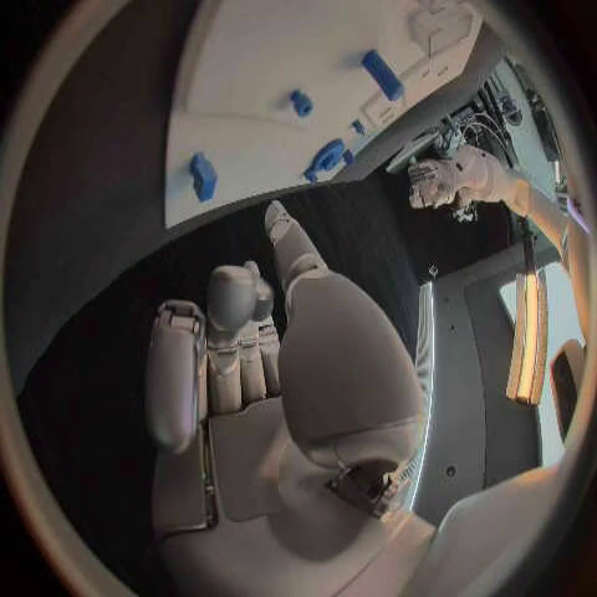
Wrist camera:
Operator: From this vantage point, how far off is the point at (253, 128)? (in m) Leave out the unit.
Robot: 0.112
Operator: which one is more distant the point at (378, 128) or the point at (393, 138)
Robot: point at (393, 138)
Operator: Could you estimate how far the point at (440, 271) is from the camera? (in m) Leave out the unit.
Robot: 2.067
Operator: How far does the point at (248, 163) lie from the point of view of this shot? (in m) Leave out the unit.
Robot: 0.153
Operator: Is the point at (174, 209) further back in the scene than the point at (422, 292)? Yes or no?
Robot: No
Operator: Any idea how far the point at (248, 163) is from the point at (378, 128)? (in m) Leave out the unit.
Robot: 0.267
